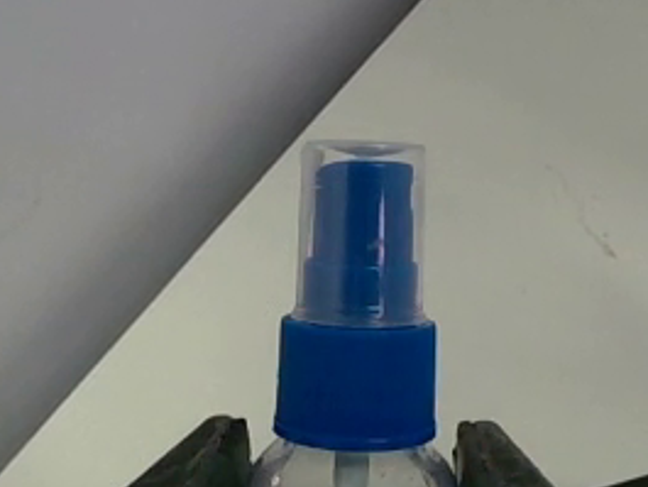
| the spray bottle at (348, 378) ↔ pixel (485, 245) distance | 25 cm |
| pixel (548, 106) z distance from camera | 40 cm |
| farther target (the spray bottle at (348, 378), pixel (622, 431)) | Pixel (622, 431) |
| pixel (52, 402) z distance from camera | 37 cm |
